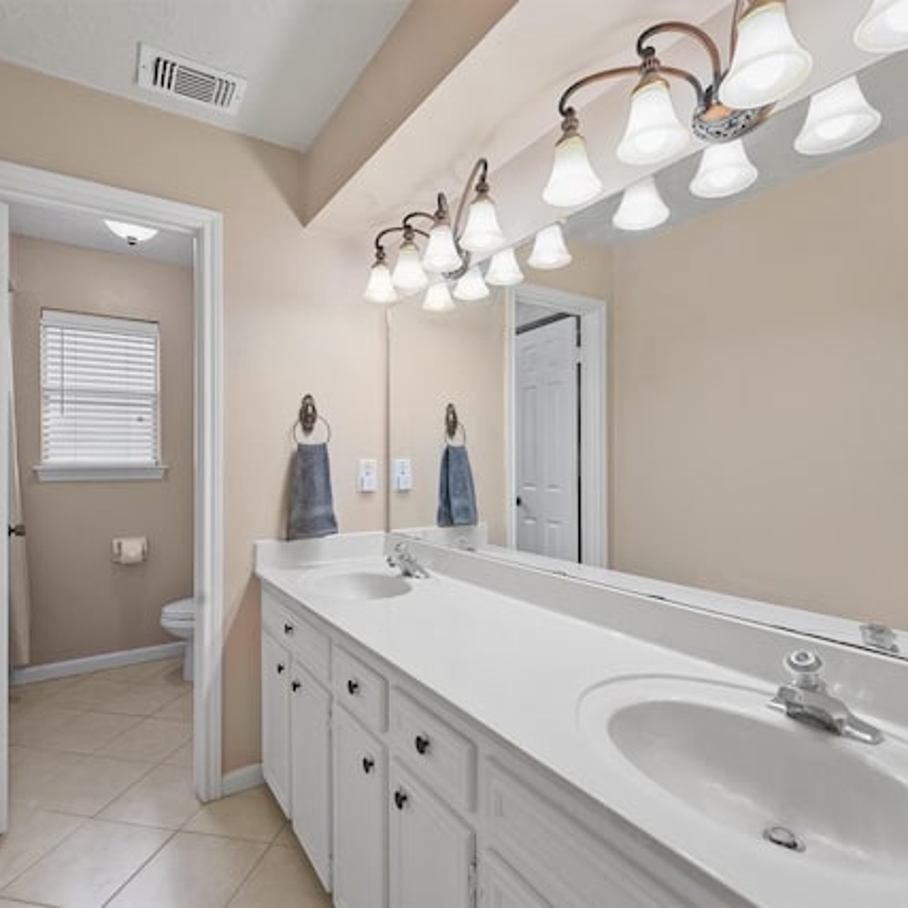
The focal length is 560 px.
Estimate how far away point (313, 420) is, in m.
2.160
